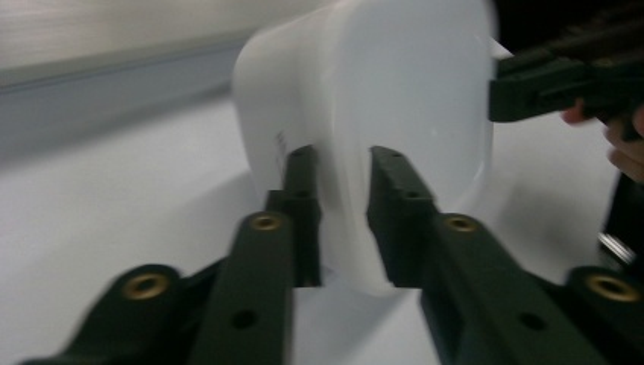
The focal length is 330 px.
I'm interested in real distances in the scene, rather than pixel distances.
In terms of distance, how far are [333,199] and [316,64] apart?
45mm

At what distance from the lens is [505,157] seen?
293 mm

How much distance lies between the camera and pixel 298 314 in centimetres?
15.3

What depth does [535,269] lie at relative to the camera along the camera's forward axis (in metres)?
0.23

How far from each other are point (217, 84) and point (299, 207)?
0.541ft

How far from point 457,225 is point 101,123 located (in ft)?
0.59

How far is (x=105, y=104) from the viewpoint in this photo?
0.587 feet

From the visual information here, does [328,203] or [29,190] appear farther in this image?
[29,190]

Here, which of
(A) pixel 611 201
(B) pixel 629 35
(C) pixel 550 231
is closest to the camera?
(B) pixel 629 35

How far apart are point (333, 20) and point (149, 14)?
6.38 inches

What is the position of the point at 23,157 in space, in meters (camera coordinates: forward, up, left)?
(0.149, 0.012, 0.136)

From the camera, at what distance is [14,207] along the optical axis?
0.448ft

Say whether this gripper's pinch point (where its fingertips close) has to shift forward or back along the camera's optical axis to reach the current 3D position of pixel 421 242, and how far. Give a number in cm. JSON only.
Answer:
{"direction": "back", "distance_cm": 3.2}

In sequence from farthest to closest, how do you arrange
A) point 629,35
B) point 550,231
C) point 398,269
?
point 550,231 → point 629,35 → point 398,269

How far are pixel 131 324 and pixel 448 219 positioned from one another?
2.60 inches

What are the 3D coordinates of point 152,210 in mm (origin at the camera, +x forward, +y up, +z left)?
(156, -13, 80)

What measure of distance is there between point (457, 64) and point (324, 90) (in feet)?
0.29

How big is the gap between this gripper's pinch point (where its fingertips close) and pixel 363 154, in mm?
17

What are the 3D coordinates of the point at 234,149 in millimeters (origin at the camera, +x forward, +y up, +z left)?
(192, 19, 51)

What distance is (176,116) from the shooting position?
19.1 centimetres

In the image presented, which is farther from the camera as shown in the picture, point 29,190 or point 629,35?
point 629,35

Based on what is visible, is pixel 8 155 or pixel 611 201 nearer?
pixel 8 155

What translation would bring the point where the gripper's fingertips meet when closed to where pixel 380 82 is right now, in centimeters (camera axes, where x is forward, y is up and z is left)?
(1.7, 4.1, -1.3)

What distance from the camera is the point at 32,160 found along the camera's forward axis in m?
0.15

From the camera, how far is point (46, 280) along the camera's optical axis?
0.13 metres

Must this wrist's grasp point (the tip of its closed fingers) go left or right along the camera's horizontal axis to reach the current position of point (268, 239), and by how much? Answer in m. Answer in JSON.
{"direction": "left", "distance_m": 0.021}

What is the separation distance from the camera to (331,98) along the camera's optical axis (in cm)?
10.6
